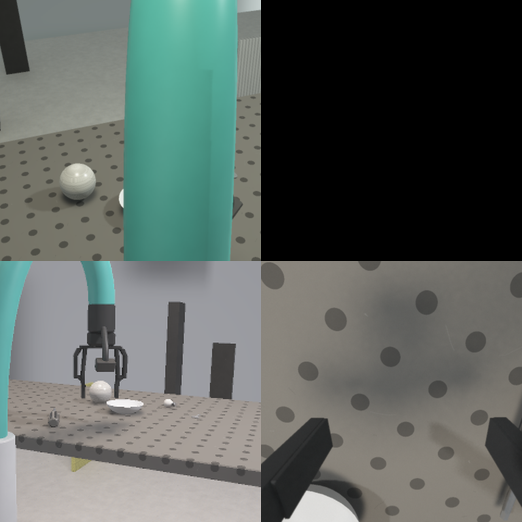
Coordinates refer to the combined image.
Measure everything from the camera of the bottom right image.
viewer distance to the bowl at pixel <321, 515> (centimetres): 19.6
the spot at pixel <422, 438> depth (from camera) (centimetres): 15.8
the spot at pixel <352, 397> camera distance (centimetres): 15.0
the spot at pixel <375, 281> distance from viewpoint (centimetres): 11.8
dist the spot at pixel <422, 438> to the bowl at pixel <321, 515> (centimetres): 13.5
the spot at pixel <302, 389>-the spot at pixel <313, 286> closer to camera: spot at pixel <313, 286>
